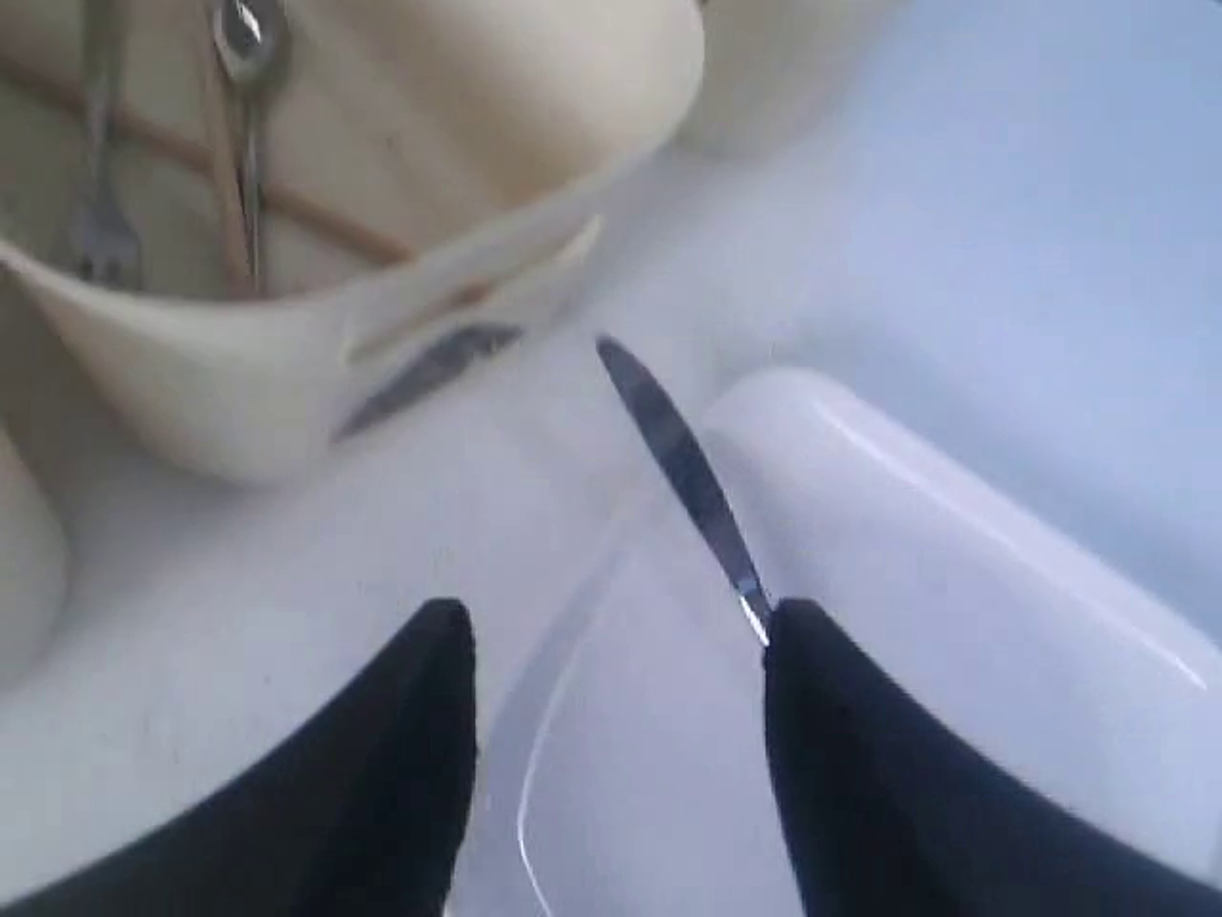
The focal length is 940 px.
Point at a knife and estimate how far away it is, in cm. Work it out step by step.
Pixel: (673, 469)
Endpoints: (614, 341), (770, 616)
Size in pixels = sqrt((770 - 614)^2 + (616 - 341)^2) = 316 px
Physical size ≈ 12.0 cm
Distance = focal length * physical size / size in pixels = 940 * 12.0 / 316 = 35.7 cm
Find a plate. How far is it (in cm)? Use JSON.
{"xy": [993, 575], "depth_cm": 35.4}
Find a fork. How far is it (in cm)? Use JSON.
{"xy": [105, 218], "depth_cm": 32.9}
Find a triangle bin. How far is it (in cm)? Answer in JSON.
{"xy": [251, 392], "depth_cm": 21.4}
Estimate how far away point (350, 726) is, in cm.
8.5
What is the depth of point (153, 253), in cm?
32.8
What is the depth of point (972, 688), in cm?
33.4
